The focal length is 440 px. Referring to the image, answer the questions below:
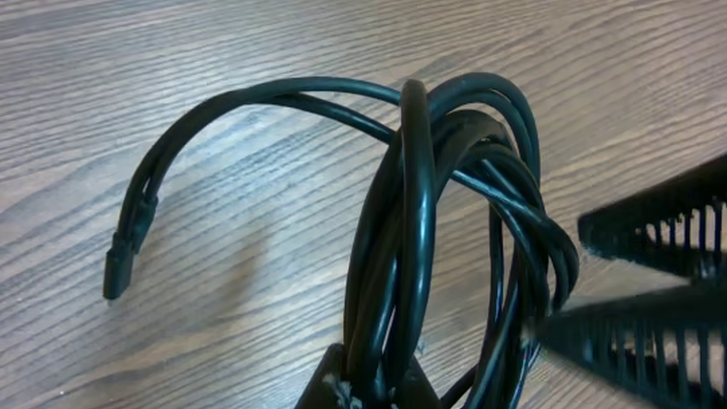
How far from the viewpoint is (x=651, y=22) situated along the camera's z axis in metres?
0.437

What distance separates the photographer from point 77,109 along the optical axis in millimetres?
273

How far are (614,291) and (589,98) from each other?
0.181 m

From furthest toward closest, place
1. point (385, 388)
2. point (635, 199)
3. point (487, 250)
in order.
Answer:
point (487, 250) > point (635, 199) > point (385, 388)

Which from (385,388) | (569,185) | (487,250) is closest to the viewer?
(385,388)

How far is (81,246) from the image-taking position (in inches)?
10.44

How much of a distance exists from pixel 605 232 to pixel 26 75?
0.326 metres

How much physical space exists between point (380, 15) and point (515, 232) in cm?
25.7

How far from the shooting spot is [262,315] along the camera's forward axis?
0.292 m

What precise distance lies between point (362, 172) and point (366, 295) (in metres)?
0.242

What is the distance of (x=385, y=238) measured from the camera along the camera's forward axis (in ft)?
0.289

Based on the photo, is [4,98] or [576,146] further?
[576,146]

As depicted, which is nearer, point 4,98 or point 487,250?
point 4,98

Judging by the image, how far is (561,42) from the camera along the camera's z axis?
397 mm

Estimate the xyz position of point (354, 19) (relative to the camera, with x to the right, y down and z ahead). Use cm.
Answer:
(-0.6, -14.1, 33.6)

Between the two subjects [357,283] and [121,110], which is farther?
[121,110]

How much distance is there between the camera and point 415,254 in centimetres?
8.0

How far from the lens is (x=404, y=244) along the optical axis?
82 mm

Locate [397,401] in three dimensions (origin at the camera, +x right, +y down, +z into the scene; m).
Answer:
(0.006, 0.033, 0.071)

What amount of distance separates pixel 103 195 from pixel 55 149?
0.123ft

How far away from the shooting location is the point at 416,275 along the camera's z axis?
0.264 ft

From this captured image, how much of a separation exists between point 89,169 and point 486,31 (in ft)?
1.040

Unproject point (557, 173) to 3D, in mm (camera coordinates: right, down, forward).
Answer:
(172, -27, 379)
